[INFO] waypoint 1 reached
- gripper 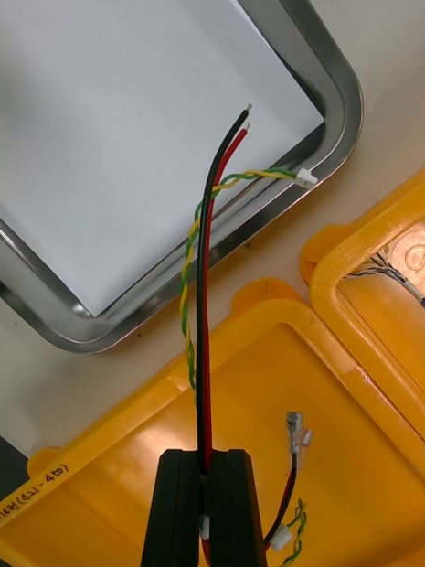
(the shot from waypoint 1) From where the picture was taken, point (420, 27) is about 8.5in away.
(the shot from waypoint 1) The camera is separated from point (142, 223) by 10.0in.
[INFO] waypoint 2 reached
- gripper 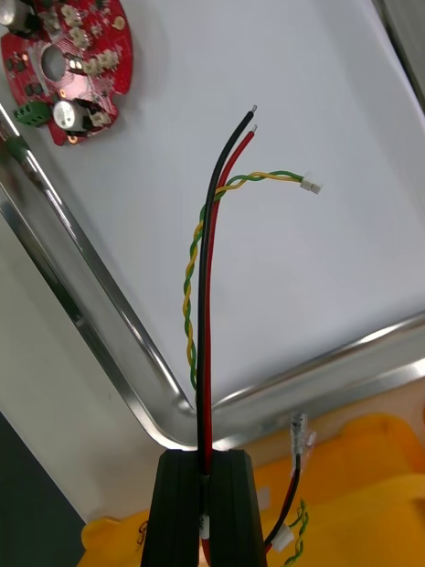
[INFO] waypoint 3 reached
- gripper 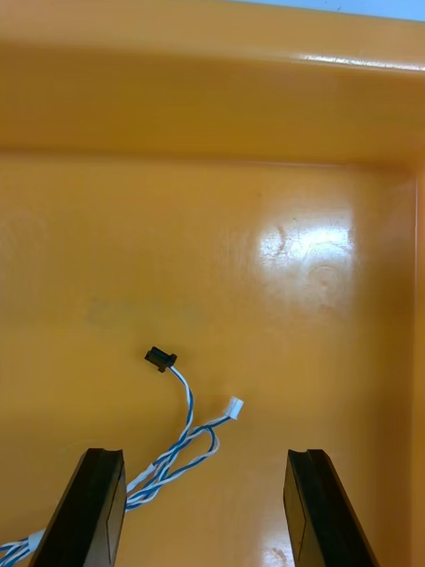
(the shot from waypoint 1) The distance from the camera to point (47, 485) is 9.8in.
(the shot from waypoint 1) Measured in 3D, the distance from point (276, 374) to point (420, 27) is 9.8in.
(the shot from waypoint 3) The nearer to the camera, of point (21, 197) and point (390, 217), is point (21, 197).
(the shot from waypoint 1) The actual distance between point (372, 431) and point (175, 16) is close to 13.3in.
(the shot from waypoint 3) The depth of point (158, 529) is 6.1in.
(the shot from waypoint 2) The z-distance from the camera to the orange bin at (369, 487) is 7.5in.
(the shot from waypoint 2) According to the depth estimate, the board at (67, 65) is 8.2in from the camera.
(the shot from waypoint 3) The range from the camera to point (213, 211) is 6.1in.
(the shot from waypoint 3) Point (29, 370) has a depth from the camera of 5.7in.
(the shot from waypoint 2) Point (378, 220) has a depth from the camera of 8.4in.
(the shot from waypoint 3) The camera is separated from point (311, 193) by 6.5in.
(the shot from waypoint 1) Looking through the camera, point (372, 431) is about 12.0in away.
